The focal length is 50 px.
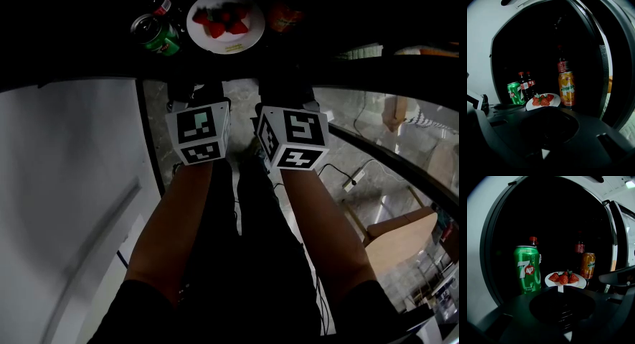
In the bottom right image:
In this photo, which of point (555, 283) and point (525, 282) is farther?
point (555, 283)

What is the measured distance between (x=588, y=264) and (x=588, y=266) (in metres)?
0.011

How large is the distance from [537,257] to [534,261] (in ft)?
0.037

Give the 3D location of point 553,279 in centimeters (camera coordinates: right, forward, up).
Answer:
(0.6, 15.7, -6.3)

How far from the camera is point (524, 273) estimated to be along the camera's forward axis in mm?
87

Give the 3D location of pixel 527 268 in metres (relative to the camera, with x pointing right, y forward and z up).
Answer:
(-0.044, 0.089, -0.015)

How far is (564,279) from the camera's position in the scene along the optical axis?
13.4 cm

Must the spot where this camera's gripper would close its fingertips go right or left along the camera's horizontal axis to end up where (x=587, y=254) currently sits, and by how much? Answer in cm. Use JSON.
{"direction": "right", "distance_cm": 11.5}

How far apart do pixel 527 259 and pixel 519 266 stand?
0.021 m

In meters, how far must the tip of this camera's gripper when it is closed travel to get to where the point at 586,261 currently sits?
0.133

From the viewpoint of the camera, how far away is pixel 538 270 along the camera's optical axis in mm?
108

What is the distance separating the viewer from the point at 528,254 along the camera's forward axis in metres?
0.090

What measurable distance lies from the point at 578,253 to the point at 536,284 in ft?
0.732

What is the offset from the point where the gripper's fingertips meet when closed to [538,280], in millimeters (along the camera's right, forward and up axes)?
(-56, 2, 9)

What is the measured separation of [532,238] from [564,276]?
0.161 m

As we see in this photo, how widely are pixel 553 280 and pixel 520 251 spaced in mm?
126

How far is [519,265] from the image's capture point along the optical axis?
0.084m

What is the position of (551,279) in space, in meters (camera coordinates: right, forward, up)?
(0.002, 0.159, -0.065)

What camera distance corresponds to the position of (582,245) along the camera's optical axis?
0.202 m

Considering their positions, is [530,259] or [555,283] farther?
[555,283]

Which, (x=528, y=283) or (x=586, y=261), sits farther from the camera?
(x=586, y=261)

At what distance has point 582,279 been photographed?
14.8 centimetres

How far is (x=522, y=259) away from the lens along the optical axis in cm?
8.5

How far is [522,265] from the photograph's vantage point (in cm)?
8.5
